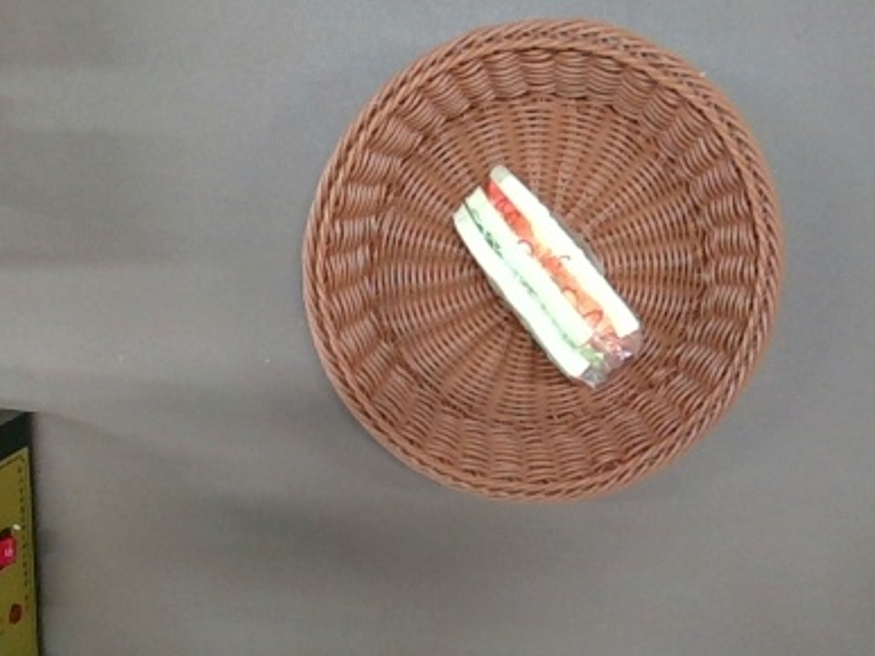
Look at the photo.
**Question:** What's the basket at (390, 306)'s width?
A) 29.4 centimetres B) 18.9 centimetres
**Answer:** A)

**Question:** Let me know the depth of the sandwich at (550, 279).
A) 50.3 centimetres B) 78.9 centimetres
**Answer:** A)

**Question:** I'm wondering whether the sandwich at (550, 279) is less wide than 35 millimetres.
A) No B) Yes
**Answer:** A)

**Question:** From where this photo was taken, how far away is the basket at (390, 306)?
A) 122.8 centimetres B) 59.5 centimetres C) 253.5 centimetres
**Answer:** B)

